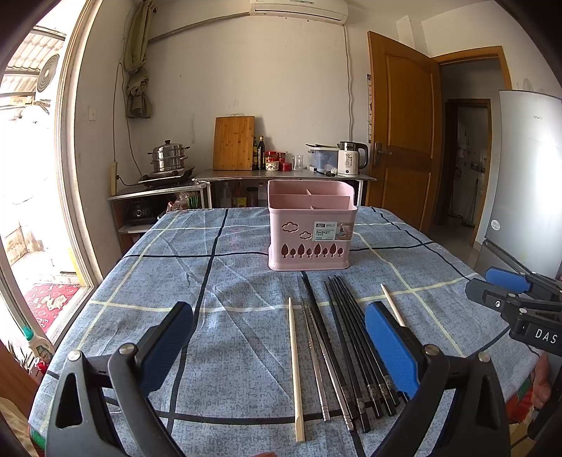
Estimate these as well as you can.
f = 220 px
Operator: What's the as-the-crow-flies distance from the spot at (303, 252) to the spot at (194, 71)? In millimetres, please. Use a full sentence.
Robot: The segment joining the spot at (303, 252) and the spot at (194, 71) has a length of 1809 mm.
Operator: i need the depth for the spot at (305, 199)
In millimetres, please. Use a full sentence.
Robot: The distance between the lens and the spot at (305, 199) is 371 mm.
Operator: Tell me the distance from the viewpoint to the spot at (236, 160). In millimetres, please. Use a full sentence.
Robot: The spot at (236, 160) lies at roughly 1556 mm from the camera.
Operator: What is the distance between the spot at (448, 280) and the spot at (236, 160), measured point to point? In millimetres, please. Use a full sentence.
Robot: Going straight from the spot at (448, 280) to the spot at (236, 160) covers 1561 mm.
